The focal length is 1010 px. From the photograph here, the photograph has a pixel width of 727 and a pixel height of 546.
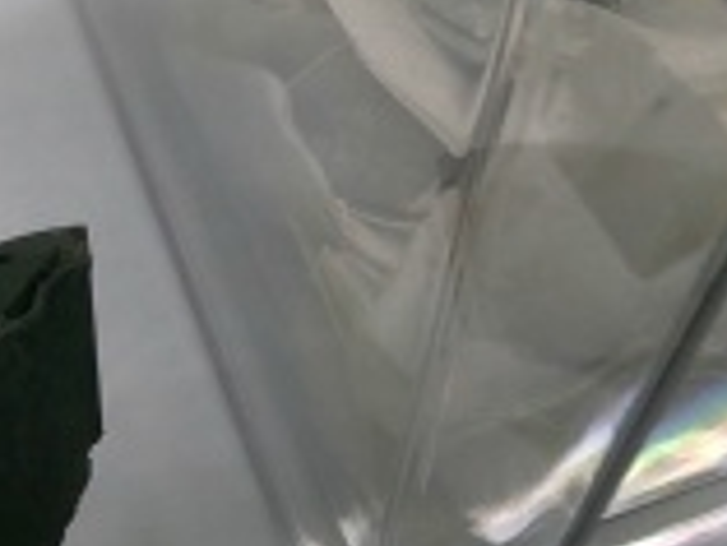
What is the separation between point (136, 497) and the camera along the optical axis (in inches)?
5.65

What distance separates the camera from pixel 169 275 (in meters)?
0.172

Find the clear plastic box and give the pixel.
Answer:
[659, 210]

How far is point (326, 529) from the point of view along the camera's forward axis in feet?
0.464

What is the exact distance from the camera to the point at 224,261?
17.1 centimetres

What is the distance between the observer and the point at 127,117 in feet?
0.643

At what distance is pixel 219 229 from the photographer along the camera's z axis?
0.572 feet

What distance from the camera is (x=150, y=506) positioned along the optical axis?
143 mm

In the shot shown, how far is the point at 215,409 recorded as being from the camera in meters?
0.155

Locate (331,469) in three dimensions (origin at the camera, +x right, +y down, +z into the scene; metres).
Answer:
(-0.005, 0.029, 0.148)
